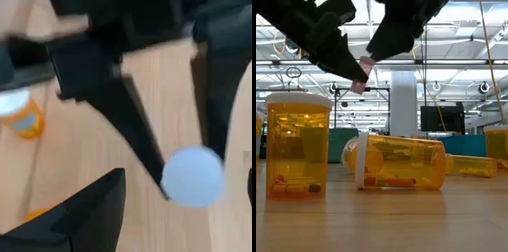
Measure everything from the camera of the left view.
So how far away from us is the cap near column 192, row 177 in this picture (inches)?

4.6in

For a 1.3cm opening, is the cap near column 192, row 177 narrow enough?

no

